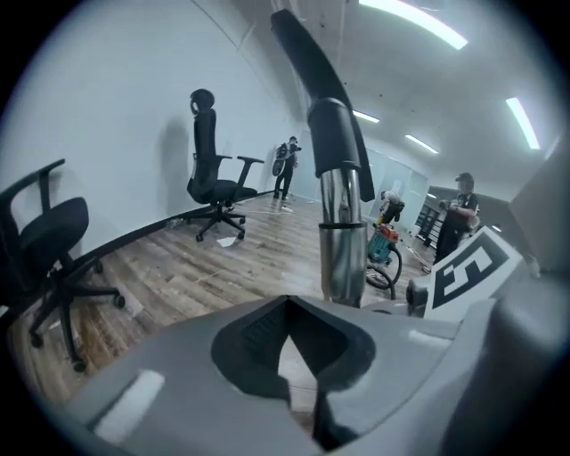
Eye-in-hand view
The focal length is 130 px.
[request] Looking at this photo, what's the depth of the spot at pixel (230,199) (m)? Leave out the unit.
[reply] 1.080
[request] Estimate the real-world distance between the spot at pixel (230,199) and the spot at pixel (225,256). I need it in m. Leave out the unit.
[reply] 0.470
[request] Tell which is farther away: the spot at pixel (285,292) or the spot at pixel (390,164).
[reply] spot at pixel (390,164)
